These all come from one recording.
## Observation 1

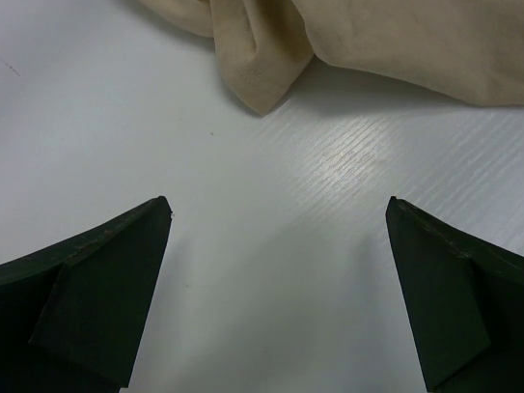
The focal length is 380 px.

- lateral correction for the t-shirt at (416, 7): right
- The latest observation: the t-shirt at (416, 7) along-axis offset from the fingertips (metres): 0.085
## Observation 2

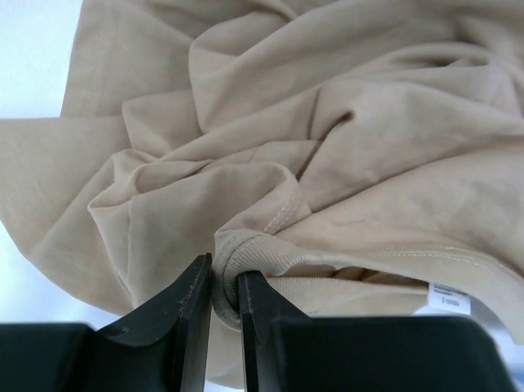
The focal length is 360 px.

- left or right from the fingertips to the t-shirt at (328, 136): right
